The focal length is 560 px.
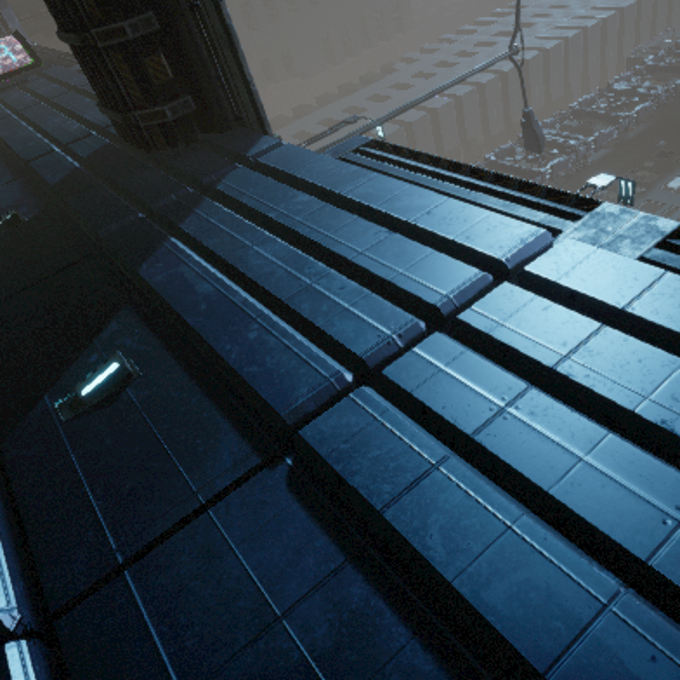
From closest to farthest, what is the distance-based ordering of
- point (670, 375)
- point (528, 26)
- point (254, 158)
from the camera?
point (670, 375) → point (254, 158) → point (528, 26)

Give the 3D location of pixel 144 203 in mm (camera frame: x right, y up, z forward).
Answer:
(-3164, 2203, 9879)

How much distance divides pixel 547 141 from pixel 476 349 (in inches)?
1329

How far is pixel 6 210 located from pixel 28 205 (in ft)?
1.67

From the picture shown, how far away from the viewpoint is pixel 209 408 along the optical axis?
18.5ft

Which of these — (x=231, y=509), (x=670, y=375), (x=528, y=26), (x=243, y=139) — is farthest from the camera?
(x=528, y=26)

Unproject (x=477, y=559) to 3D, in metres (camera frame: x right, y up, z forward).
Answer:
(0.89, -1.41, 3.38)

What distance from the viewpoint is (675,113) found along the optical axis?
3476cm

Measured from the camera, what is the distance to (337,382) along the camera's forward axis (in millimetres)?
5111

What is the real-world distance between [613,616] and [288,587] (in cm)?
216

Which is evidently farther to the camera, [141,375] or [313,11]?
[313,11]

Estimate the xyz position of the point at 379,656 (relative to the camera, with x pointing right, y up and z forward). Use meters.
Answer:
(0.25, -1.99, 3.31)

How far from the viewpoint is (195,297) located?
6977 millimetres

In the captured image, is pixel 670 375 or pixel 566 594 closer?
pixel 566 594

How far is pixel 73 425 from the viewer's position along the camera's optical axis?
6068 millimetres

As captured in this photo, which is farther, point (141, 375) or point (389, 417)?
point (141, 375)

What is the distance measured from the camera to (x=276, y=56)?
7316 centimetres

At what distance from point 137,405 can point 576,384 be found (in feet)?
14.3

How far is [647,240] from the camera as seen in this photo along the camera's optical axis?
604 cm

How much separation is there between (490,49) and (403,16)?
25929 mm

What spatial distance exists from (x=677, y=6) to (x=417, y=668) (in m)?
81.9

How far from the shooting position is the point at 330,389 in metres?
5.08

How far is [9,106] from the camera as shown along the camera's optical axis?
19733 millimetres
